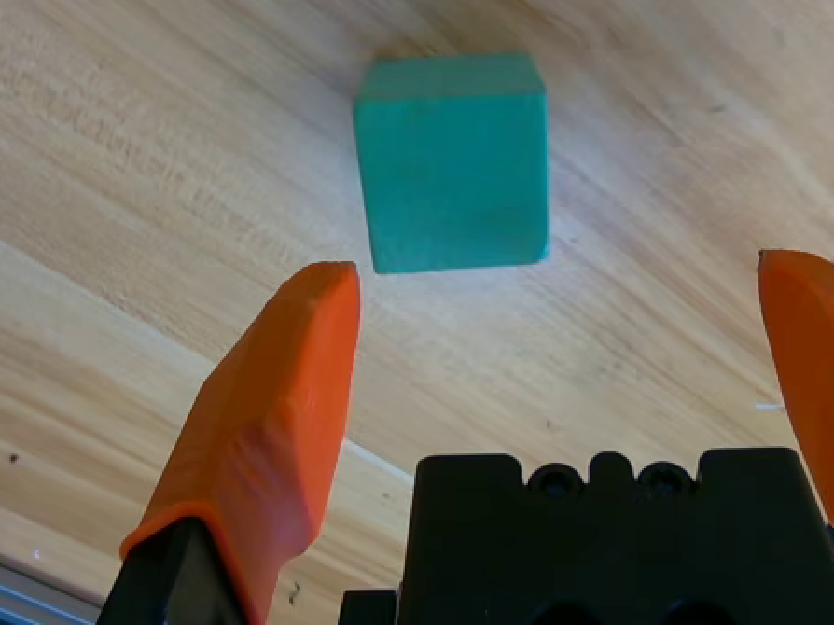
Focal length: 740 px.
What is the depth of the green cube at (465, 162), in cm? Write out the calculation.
Real span: about 3.9 cm
Endpoints: (361, 169), (546, 157)
Span in the image = sqrt((546 - 361)^2 + (169 - 157)^2) = 185 px
Distance from the camera = focal length * real span / span in the image = 740 * 3.9 / 185 = 15.6 cm
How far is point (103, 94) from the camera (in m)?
0.184
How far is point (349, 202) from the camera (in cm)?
20.1
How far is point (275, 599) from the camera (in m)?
0.266
